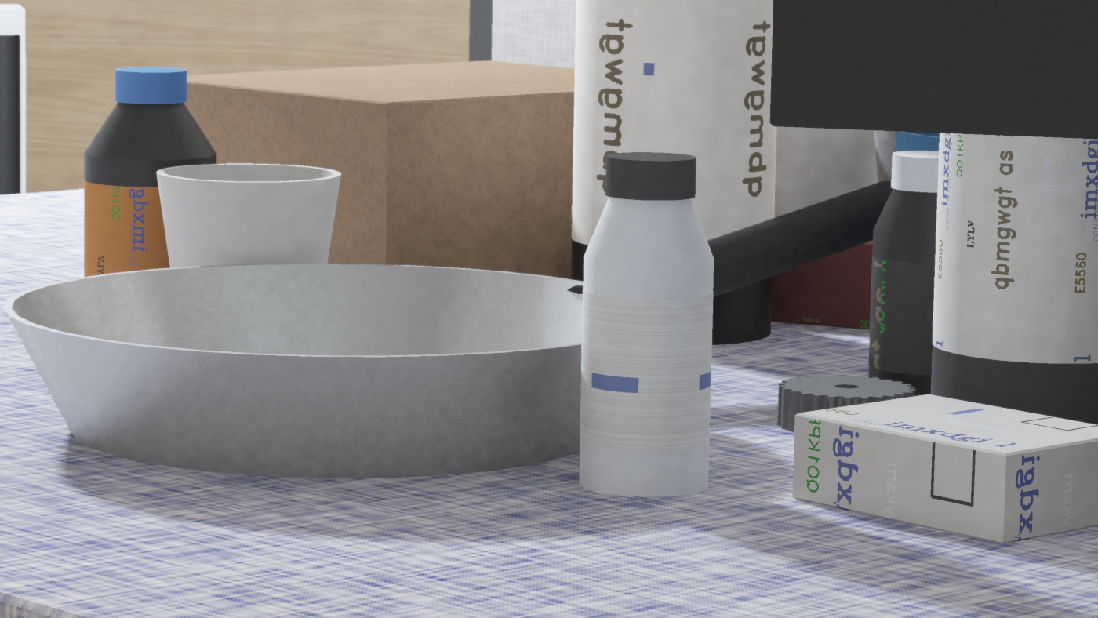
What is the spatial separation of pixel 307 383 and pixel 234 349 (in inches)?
8.17

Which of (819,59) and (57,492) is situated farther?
(57,492)

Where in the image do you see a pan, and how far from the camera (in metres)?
(353,392), 1.135 metres

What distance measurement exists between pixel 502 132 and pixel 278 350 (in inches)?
9.92

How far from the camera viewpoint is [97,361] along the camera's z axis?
3.803ft

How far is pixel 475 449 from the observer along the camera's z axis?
116.4 cm

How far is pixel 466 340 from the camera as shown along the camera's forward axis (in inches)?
52.70

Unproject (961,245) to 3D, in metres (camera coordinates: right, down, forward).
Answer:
(0.142, -0.022, 1.186)

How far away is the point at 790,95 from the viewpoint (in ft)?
3.187

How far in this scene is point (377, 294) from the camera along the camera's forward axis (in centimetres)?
135.5

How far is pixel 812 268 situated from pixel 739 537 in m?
0.469

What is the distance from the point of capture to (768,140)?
1.478m

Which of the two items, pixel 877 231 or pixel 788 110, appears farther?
pixel 877 231

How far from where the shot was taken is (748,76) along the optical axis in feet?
4.790

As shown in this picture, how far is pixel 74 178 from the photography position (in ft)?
15.294

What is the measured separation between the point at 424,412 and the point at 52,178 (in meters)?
3.591

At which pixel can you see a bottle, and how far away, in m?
[647,333], 1.127 m

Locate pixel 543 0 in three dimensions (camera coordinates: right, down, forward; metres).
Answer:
(-0.003, -0.200, 2.229)

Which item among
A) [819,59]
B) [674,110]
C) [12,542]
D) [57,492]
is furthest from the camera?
[674,110]
